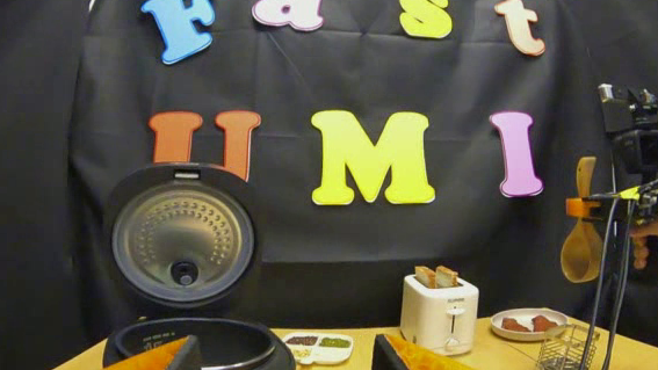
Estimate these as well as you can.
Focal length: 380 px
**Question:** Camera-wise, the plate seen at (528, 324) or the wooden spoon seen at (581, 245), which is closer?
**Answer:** the wooden spoon

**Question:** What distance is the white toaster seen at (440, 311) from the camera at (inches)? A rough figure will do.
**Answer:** roughly 25 inches

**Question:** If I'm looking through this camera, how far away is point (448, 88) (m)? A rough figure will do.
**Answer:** roughly 1.10 metres

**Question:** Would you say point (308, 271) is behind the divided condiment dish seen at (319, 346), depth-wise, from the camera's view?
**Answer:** yes

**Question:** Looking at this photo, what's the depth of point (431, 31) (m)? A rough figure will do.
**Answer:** roughly 1.12 metres

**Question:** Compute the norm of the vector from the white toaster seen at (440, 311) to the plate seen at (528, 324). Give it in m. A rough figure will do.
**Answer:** roughly 0.34 metres

